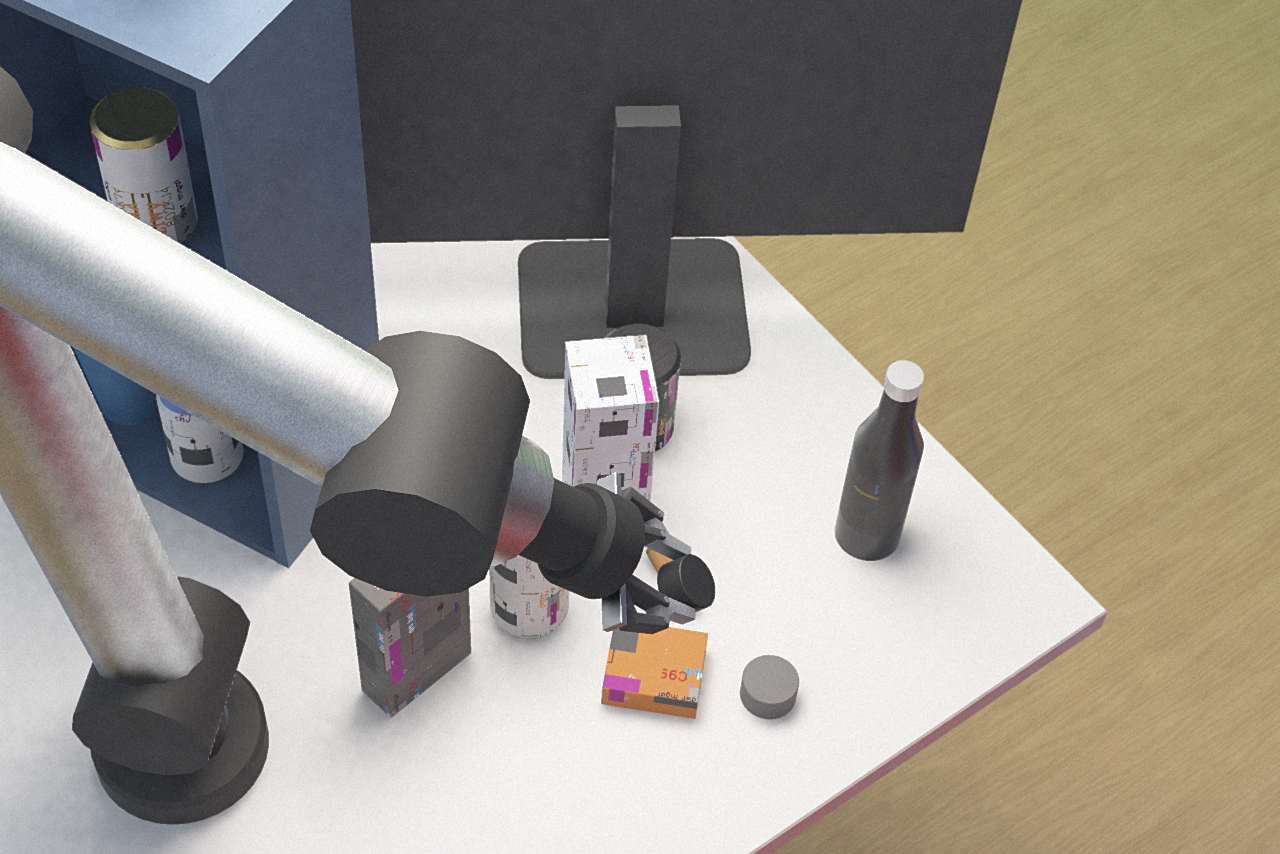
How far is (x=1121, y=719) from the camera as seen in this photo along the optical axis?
2.813 m

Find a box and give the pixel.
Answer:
[609,412]

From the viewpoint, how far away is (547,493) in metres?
1.246

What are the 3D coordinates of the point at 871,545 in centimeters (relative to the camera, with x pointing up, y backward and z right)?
(-10.5, -182.7, 20.5)

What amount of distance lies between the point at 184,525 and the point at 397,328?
0.291 m

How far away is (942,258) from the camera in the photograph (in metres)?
3.306

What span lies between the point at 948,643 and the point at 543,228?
52.7cm

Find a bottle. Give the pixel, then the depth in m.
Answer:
(882, 469), 1.737 m

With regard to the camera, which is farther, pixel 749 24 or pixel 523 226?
pixel 523 226

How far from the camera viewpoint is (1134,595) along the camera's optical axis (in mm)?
2935

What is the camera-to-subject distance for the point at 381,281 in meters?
2.017

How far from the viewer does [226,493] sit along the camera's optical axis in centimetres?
184.3

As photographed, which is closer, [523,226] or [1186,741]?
[523,226]

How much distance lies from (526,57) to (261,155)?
0.348 m

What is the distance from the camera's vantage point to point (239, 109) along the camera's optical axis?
1.398 metres

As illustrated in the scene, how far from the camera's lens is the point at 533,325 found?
1.980 meters

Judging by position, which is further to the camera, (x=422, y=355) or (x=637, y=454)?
(x=637, y=454)

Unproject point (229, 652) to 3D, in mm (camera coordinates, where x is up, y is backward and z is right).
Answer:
(-175, -1601, -319)

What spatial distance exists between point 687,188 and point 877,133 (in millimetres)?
178
